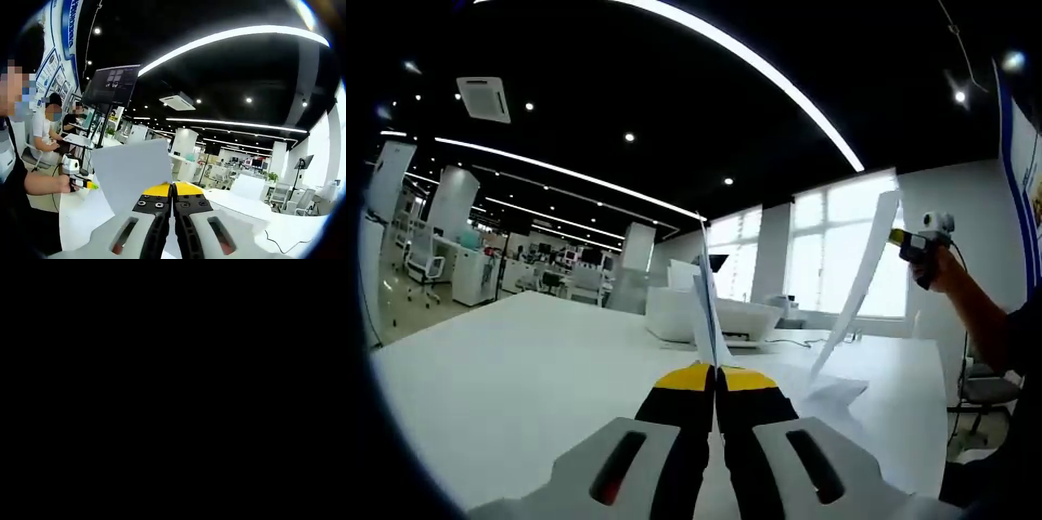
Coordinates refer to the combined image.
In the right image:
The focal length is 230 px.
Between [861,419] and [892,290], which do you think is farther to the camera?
[892,290]

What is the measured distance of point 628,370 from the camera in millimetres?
311

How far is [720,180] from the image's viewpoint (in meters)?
3.855

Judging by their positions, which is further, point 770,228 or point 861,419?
point 770,228

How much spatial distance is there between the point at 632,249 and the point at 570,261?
200.7cm

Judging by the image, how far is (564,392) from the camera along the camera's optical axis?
18.0cm

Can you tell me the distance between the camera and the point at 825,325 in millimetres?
2436

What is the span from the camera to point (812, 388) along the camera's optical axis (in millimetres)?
337

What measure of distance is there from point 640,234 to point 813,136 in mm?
4866

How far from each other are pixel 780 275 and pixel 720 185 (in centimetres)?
195.4

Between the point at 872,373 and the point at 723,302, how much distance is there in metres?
0.461

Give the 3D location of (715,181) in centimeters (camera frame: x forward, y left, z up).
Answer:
(393.7, -7.0, 137.9)

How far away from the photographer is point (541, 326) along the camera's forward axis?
14.97 inches

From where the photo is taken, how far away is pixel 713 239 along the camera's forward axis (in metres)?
5.117

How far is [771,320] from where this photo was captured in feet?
2.476

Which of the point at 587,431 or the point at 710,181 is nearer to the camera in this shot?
the point at 587,431

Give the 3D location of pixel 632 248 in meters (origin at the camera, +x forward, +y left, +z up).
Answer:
(5.785, 2.071, 0.287)

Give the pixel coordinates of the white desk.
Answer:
[512, 368]
